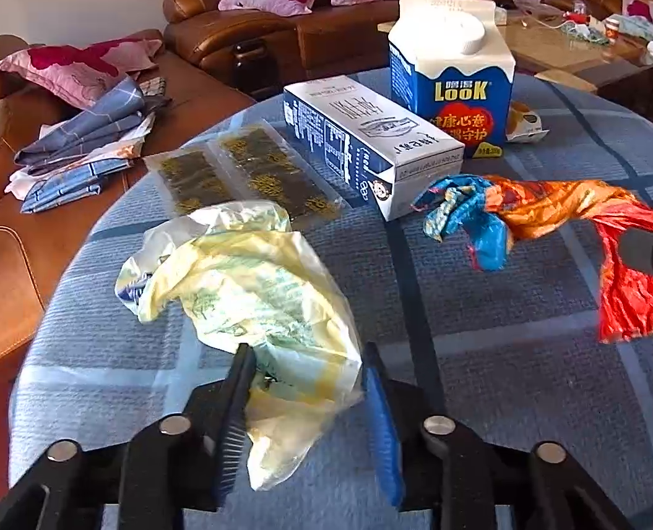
How far away from the viewer does the yellow bag at pixel (x=256, y=287) sit?
[1] 7.6 centimetres [2] 4.6 centimetres [3] 20.9 centimetres [4] 12.6 centimetres
Answer: [4]
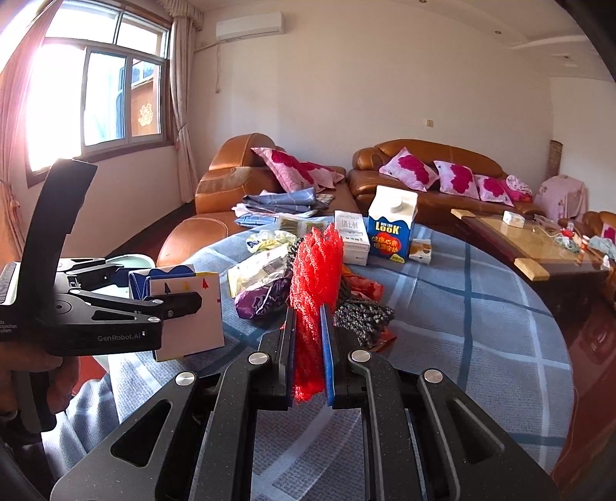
How far away from the viewer does the surface at (x=295, y=296) sit?
[1] 13.2 centimetres [2] 7.6 centimetres
Answer: [1]
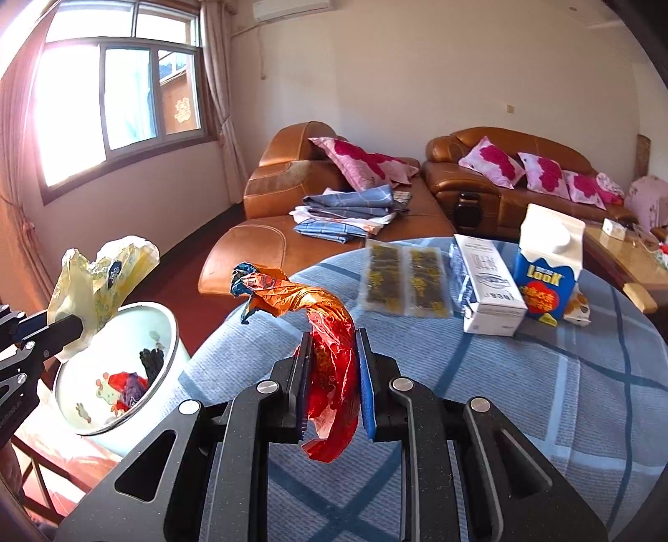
How far away from the viewer does the bin at pixel (x=125, y=334) sit?
[1] 29.3 centimetres [2] 10.3 centimetres [3] 14.6 centimetres [4] 20.7 centimetres
Answer: [1]
